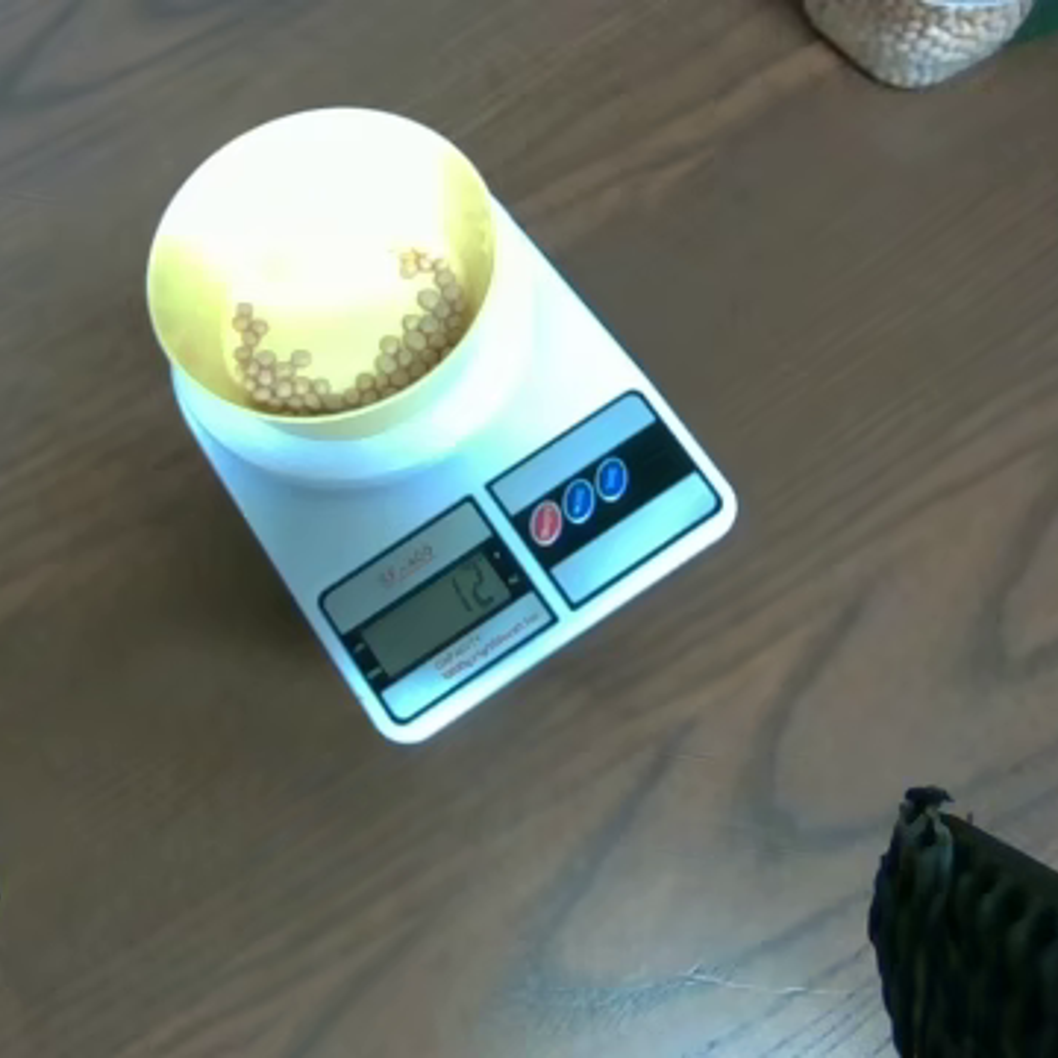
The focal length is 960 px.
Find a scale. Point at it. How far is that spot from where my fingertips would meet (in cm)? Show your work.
Where the fingertips would meet: pixel (430, 868), depth ≈ 9.5 cm
Scale: pixel (468, 530), depth ≈ 34.3 cm
Forward = object depth − fingertip depth = 34.3 − 9.5 = 24.8 cm
Right of the fingertips ≈ 1.1 cm
Down from the fingertips ≈ -3.4 cm
Distance = √(forward² + right² + down²) = √(24.8² + 1.1² + (-3.4)²) = 25.1 cm
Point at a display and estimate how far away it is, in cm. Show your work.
Position in the image: (462, 598)
Edges: (373, 655), (496, 573)
Size in pixels = √((496 − 373)² + (655 − 573)²) = 148 px
Actual size ≈ 5.2 cm
Depth = focal length × actual size ÷ size in pixels = 960 × 5.2 ÷ 148 = 33.7 cm
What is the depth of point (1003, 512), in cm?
34.4
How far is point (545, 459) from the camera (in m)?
0.348
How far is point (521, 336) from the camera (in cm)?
35.3
